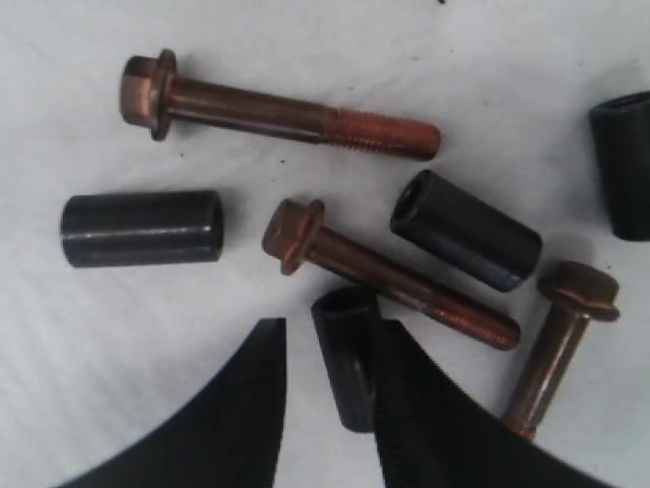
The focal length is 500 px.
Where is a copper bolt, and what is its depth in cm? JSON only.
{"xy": [581, 292], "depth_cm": 12.5}
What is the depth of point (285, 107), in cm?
11.2
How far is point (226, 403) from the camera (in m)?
0.079
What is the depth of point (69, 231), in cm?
11.3
